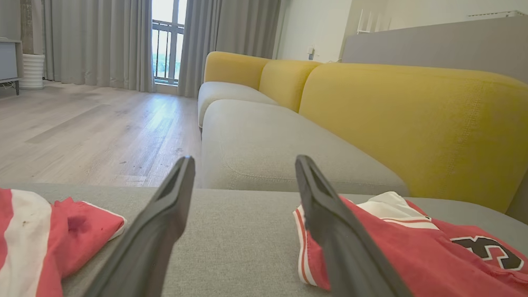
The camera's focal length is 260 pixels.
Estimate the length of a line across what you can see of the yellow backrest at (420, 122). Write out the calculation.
Real span ≈ 39.5 cm
Edge pixels: (408, 188), (430, 68)
Span in the image = √((430 - 408)² + (188 - 68)²) = 122 px
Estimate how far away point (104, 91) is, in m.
3.087
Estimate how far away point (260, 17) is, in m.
3.479
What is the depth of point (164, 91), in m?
3.652
